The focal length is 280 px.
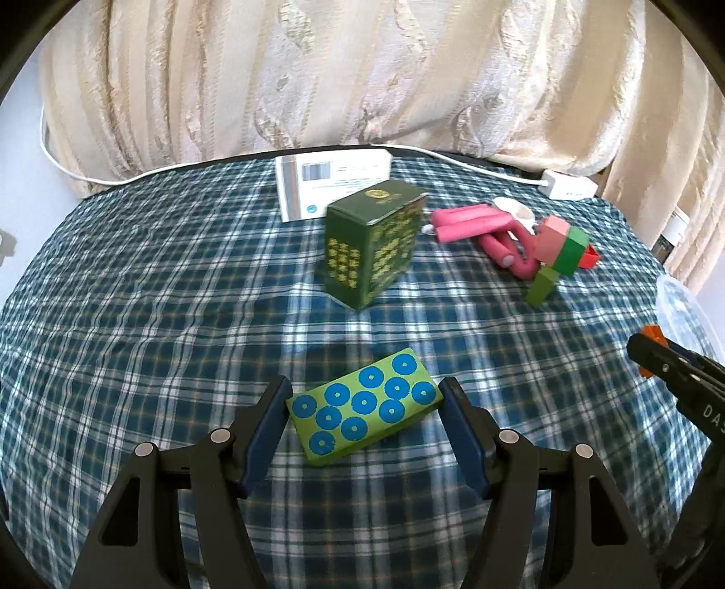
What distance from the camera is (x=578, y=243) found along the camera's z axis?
15.7 centimetres

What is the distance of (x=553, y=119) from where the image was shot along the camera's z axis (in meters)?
0.340

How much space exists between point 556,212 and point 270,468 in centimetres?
45.8

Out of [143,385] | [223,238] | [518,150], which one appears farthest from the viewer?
[518,150]

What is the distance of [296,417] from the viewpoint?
10.1cm

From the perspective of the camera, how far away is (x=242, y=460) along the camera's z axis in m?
0.064

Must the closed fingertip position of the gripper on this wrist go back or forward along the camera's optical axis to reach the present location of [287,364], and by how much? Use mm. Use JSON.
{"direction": "forward", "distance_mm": 21}

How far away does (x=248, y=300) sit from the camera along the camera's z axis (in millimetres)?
182

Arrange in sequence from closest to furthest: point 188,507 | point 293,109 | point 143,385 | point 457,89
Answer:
point 188,507
point 143,385
point 457,89
point 293,109

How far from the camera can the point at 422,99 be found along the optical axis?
32.9cm

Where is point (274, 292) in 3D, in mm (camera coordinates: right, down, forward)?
(-62, -11, 188)

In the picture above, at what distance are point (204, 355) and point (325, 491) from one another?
4.21 inches

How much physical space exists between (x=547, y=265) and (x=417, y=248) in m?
0.111

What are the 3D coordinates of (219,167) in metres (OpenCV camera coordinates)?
(-0.227, -0.220, 0.358)

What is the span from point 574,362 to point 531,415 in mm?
65

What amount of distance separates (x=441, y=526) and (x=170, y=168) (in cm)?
59.1

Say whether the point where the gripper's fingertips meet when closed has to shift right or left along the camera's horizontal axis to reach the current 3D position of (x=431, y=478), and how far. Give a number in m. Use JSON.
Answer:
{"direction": "right", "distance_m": 0.033}

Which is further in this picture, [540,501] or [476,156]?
[476,156]

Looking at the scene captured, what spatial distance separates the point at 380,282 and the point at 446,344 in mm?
57

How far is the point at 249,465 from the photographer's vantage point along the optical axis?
0.064 meters

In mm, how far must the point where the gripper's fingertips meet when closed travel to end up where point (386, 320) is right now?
56

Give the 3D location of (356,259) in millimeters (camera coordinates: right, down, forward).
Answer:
(-4, -26, 151)

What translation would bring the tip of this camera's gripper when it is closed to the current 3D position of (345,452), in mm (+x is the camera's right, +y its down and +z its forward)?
(-7, 21, -33)

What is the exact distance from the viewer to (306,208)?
0.797ft

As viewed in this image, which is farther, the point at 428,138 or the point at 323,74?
the point at 428,138

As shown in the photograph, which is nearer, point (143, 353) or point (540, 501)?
point (540, 501)

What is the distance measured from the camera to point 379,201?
0.485 ft
